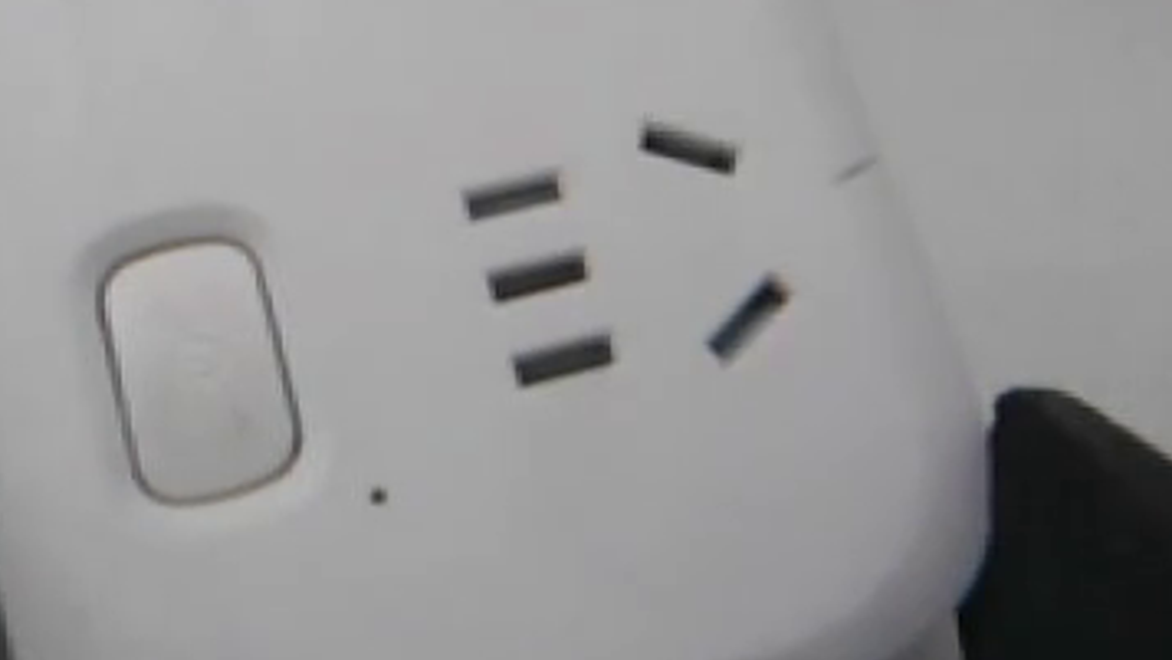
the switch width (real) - 10 mm
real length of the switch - 16 mm
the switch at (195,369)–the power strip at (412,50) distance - 25 mm
